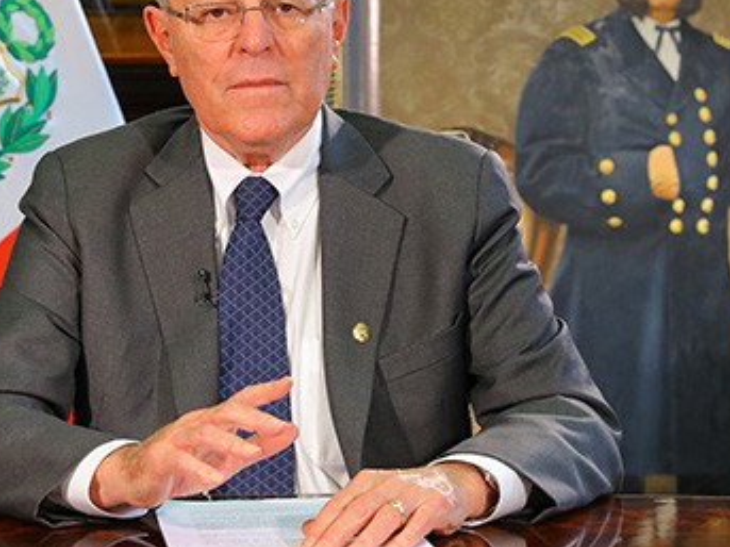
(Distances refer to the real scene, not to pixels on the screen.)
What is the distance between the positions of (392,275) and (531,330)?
19 centimetres

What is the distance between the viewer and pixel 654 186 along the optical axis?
3918mm

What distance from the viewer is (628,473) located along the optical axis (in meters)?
3.91

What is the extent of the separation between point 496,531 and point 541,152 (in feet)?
6.63

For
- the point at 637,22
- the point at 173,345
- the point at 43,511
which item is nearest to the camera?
the point at 43,511

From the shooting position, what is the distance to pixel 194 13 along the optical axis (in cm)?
246

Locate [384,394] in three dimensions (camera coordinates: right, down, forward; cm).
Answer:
(2, 16, 246)

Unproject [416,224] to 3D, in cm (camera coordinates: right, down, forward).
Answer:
(7, -7, 254)

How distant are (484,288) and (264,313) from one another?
293 mm

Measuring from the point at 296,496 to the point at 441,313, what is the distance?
402mm

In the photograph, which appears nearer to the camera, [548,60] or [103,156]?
[103,156]

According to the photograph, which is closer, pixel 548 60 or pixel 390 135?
pixel 390 135

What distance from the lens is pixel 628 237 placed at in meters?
3.93

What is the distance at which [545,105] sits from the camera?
3.93m

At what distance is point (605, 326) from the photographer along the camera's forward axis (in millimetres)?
3931

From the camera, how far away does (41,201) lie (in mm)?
2520

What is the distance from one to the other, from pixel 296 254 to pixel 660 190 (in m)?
1.54

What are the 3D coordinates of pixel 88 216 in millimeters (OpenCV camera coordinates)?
(-364, -75, 2498)

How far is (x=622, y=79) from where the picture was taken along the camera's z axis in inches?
154

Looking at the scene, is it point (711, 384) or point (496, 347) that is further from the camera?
point (711, 384)

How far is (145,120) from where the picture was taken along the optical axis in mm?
2668

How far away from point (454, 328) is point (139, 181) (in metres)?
0.47

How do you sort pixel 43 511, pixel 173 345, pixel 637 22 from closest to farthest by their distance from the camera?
1. pixel 43 511
2. pixel 173 345
3. pixel 637 22
